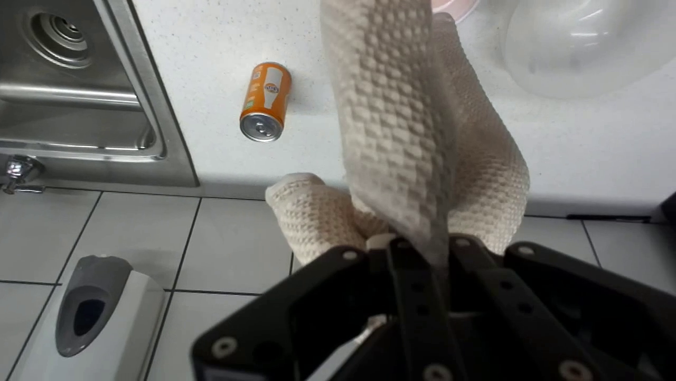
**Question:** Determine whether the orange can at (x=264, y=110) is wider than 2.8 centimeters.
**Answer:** Yes.

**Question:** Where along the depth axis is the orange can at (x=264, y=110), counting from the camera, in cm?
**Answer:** 48.7 centimeters.

